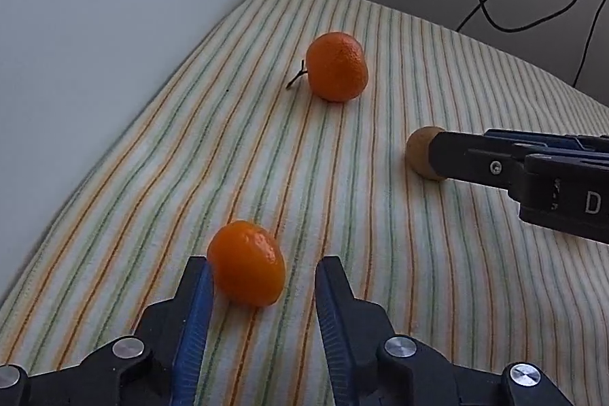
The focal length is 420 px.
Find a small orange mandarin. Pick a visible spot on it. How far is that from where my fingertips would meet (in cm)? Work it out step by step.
Where the fingertips would meet: pixel (263, 270), depth ≈ 13.1 cm
Small orange mandarin: pixel (244, 254), depth ≈ 12.6 cm
Ahead = object depth − fingertip depth = 12.6 − 13.1 = -0.5 cm
Right of the fingertips ≈ -0.6 cm
Down from the fingertips ≈ -0.6 cm
Total distance = √(ahead² + right² + down²) = √((-0.5)² + (-0.6)² + (-0.6)²) = 1.0 cm
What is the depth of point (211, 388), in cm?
11.0
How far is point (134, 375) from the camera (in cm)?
7.0
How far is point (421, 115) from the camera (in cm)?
23.0
